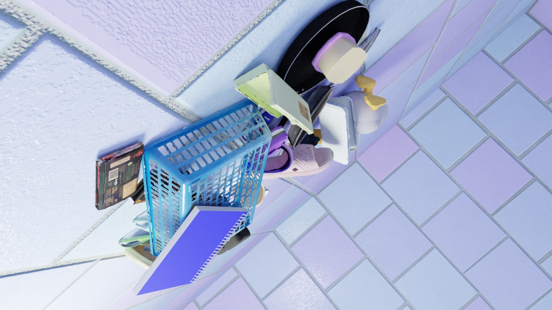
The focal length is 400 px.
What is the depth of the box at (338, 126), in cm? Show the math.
Edges: (337, 97), (342, 164)
True size parallel to the image plane ≈ 19.4 cm
Size in pixels = √((342 − 337)² + (164 − 97)²) = 67 px
Depth = focal length × true size ÷ size in pixels = 400 × 19.4 ÷ 67 = 115.8 cm
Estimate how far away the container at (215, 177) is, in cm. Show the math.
Edges: (250, 101), (155, 255)
True size parallel to the image plane ≈ 37.4 cm
Size in pixels = √((250 − 155)² + (255 − 101)²) = 181 px
Depth = focal length × true size ÷ size in pixels = 400 × 37.4 ÷ 181 = 82.7 cm
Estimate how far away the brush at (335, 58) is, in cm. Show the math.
Edges: (318, 71), (352, 37)
True size parallel to the image plane ≈ 10.0 cm
Size in pixels = √((352 − 318)² + (71 − 37)²) = 48 px
Depth = focal length × true size ÷ size in pixels = 400 × 10.0 ÷ 48 = 83.3 cm
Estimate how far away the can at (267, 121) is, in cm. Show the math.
Edges: (268, 112), (246, 141)
True size parallel to the image plane ≈ 8.0 cm
Size in pixels = √((268 − 246)² + (141 − 112)²) = 36 px
Depth = focal length × true size ÷ size in pixels = 400 × 8.0 ÷ 36 = 88.9 cm
